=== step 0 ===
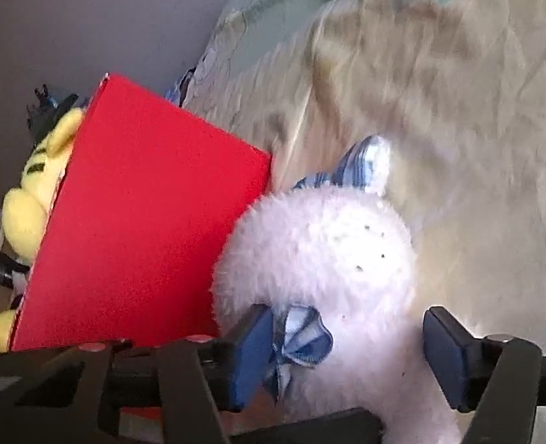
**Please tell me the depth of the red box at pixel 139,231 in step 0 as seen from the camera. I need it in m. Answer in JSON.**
{"estimate_m": 0.281}

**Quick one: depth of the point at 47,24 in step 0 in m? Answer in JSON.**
{"estimate_m": 0.898}

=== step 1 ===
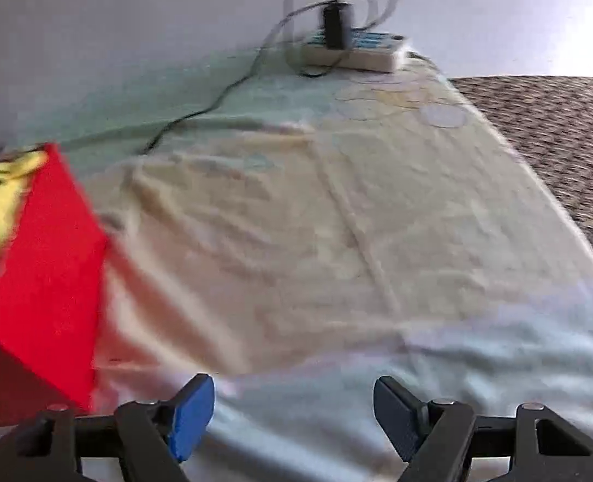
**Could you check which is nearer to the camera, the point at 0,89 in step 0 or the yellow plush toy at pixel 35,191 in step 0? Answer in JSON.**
{"estimate": "yellow plush toy at pixel 35,191 in step 0"}

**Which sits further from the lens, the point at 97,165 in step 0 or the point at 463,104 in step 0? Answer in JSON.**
{"estimate": "point at 97,165 in step 0"}

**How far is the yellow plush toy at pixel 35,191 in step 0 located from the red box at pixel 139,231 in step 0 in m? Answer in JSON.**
{"estimate_m": 0.068}

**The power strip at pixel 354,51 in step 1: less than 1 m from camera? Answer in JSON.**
{"estimate": true}

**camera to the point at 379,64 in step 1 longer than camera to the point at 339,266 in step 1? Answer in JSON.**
{"estimate": true}

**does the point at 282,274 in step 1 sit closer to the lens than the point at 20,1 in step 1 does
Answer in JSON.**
{"estimate": true}

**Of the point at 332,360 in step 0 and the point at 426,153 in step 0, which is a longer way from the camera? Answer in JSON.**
{"estimate": "point at 426,153 in step 0"}

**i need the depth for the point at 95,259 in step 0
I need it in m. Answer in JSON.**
{"estimate_m": 0.262}

